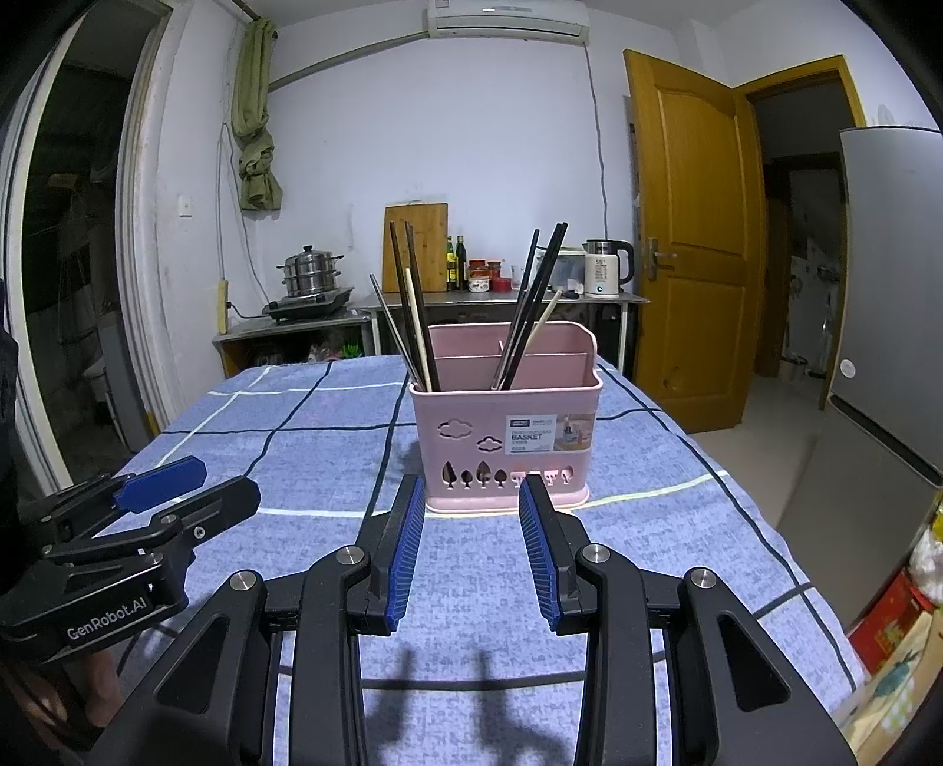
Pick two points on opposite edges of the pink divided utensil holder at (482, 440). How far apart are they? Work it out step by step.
Actual span ≈ 13.6 cm
Edges: (416, 420), (595, 414)
Apparent span = √((595 − 416)² + (420 − 414)²) = 179 px
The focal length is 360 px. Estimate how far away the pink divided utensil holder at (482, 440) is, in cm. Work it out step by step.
Distance from the camera = focal length × actual span ÷ apparent span = 360 × 13.6 ÷ 179 = 27.4 cm
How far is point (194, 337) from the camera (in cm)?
114.8
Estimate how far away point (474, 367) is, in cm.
29.9
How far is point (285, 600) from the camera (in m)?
0.06
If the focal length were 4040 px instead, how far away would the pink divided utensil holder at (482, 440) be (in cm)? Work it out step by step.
Distance from the camera = focal length × actual span ÷ apparent span = 4040 × 13.6 ÷ 179 = 306.9 cm
